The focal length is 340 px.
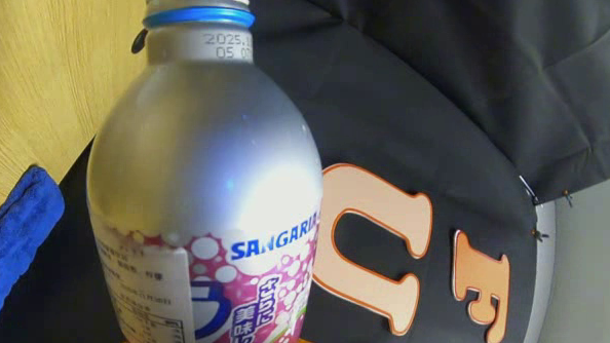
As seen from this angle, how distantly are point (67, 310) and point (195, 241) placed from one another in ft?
1.48

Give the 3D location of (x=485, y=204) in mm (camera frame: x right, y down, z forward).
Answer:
(440, 67, 727)

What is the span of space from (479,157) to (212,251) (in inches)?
31.41

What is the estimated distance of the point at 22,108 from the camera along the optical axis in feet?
0.77

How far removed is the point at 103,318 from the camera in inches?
13.99

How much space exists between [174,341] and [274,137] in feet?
0.22

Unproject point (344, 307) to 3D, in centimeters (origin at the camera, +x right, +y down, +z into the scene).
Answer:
(6.9, 22.1, 46.5)

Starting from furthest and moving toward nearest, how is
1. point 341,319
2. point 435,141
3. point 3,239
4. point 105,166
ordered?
point 435,141, point 341,319, point 3,239, point 105,166

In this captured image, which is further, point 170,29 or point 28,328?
point 28,328

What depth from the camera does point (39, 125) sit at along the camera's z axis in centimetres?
27.4

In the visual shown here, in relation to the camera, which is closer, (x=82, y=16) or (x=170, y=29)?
(x=170, y=29)

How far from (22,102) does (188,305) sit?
0.30m

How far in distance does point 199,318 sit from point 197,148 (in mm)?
47

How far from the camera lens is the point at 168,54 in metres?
0.07

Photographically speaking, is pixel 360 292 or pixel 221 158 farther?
pixel 360 292

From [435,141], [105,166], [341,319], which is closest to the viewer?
[105,166]

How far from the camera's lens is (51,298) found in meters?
0.34

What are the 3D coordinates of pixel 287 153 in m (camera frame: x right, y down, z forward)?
(-0.004, -0.005, 0.076)

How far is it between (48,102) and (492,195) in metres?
0.87

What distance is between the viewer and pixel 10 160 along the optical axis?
252mm

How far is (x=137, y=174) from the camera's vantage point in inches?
2.51

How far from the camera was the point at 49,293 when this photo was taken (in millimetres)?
347

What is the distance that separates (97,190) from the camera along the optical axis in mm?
68
